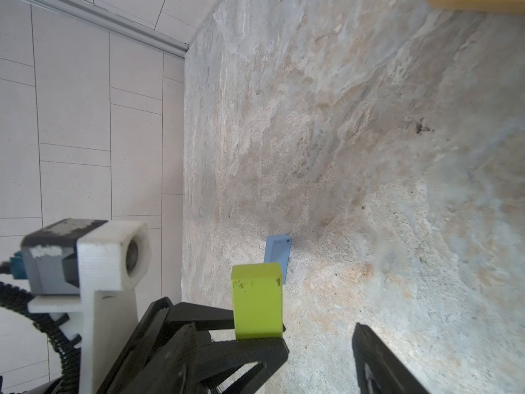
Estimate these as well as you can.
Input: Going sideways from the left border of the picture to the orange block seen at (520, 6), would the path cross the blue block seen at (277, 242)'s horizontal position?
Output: yes
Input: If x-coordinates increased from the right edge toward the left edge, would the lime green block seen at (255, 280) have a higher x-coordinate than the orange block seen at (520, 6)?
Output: yes
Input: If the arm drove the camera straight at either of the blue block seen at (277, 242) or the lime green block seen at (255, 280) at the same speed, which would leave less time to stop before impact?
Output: the lime green block
